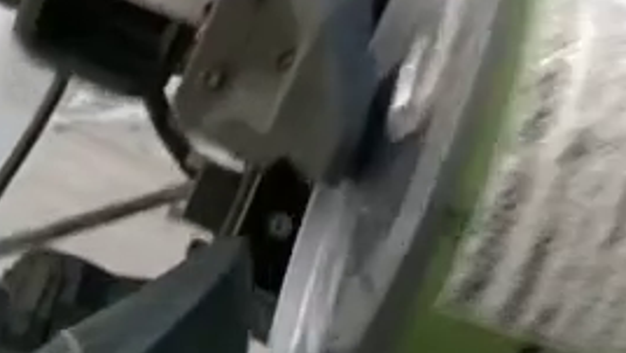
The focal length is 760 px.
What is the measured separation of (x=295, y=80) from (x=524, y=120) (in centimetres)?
9.3

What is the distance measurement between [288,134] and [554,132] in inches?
3.49

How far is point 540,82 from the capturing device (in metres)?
0.069

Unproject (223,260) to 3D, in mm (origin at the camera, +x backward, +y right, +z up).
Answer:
(-98, -11, -10)

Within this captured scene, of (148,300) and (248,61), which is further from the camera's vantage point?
(248,61)

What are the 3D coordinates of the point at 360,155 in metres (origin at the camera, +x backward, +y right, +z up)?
(-0.124, 0.008, 0.004)

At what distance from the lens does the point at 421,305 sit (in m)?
0.068

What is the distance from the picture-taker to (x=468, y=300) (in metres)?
0.068

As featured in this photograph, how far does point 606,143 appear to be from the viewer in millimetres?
68

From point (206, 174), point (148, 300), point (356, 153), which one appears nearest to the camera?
point (148, 300)

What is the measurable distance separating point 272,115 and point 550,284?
11.6 cm

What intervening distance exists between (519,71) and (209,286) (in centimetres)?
4.3

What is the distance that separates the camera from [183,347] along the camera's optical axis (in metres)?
0.081

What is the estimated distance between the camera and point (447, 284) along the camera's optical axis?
0.067 meters

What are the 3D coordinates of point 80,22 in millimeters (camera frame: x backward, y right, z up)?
(-206, -60, 40)

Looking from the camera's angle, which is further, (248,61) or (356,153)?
(248,61)

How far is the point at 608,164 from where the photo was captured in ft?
0.222

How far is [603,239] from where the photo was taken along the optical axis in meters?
0.067

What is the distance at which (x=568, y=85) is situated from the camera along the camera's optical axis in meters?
0.069

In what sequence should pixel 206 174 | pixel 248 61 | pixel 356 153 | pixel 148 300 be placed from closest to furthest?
pixel 148 300 → pixel 356 153 → pixel 248 61 → pixel 206 174

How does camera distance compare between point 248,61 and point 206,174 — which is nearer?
point 248,61

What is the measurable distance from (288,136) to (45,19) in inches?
3.28

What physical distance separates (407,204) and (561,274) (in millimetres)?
15
